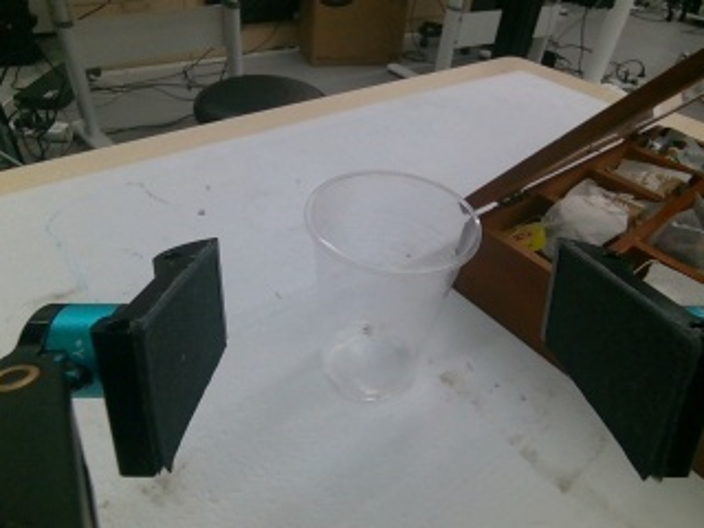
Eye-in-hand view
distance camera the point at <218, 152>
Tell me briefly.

The depth of the point at <218, 152> is 40.7 centimetres.

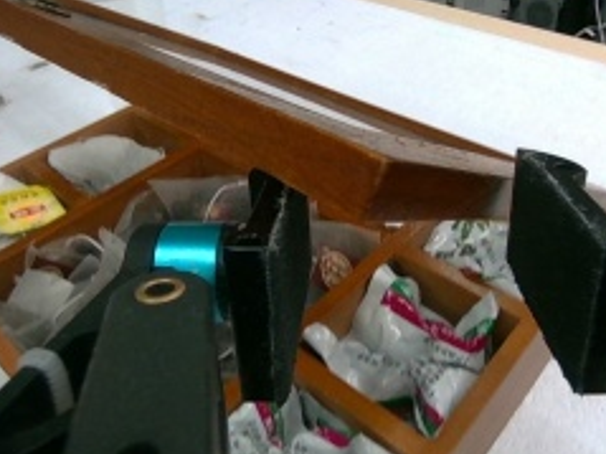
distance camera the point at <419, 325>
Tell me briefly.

The depth of the point at <419, 325> is 19.2 centimetres.

